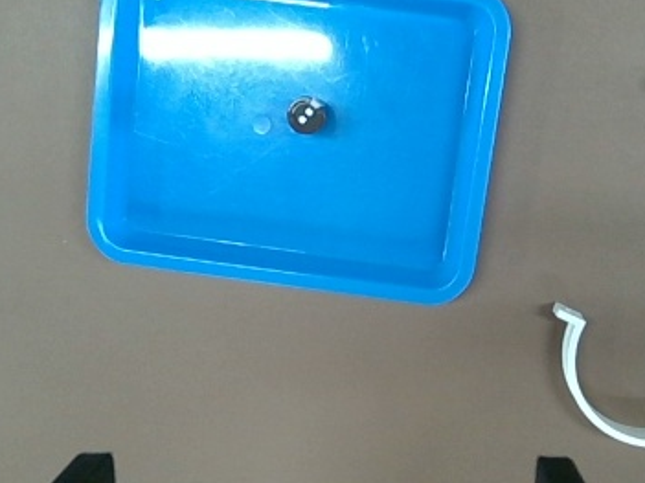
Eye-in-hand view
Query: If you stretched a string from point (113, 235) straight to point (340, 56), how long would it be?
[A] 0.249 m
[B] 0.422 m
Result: [A]
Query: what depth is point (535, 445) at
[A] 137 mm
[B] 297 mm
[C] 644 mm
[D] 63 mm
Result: [C]
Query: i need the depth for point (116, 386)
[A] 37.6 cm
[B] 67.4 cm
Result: [B]
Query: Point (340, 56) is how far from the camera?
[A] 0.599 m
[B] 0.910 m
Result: [A]
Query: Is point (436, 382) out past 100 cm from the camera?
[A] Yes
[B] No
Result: [B]
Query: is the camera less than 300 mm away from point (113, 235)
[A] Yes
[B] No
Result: [B]
